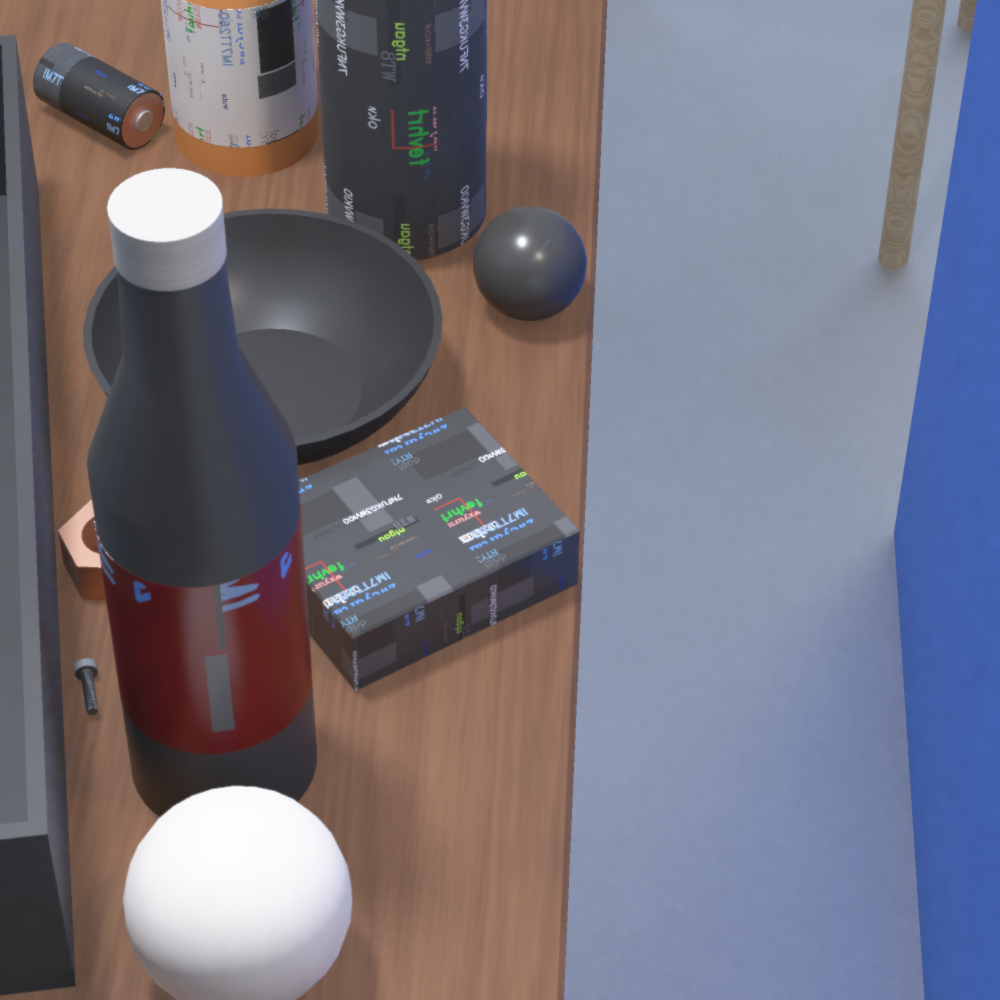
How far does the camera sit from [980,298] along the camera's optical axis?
1.80 metres

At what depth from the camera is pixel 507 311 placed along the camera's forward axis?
3.327 ft

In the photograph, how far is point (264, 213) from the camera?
101.6cm

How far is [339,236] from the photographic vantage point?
1.01 metres

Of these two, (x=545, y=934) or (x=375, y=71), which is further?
(x=375, y=71)

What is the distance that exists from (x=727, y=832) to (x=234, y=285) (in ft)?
3.61

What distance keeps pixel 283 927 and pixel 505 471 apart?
21.8 centimetres

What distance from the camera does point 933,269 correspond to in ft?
8.16

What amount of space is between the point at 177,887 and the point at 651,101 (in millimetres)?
1964

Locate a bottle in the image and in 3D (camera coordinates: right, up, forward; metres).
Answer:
(198, 517), at (-0.084, -0.005, 0.761)

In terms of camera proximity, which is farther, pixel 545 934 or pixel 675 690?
pixel 675 690

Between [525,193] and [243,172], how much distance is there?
11.3cm

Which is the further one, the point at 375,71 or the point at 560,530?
the point at 375,71

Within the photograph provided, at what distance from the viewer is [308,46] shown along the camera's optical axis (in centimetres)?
106.8

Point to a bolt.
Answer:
(86,676)

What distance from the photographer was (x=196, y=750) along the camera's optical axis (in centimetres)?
83.2

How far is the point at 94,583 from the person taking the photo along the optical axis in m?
0.92

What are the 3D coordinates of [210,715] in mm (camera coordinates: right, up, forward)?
(-87, -65, 820)

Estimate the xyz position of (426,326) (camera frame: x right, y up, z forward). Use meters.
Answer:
(-0.026, 0.062, 0.983)
